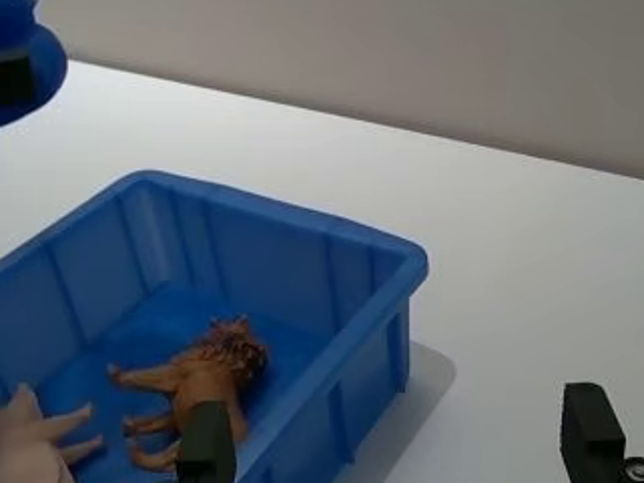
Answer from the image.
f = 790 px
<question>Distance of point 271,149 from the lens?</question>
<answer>585 mm.</answer>
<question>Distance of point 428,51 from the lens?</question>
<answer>552 mm.</answer>
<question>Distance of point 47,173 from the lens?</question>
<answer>587 mm.</answer>
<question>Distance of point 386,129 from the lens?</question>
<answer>590 mm.</answer>
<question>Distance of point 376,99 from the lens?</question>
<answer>599 mm.</answer>
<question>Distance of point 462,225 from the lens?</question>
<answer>488 mm.</answer>
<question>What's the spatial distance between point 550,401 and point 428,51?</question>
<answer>281 mm.</answer>
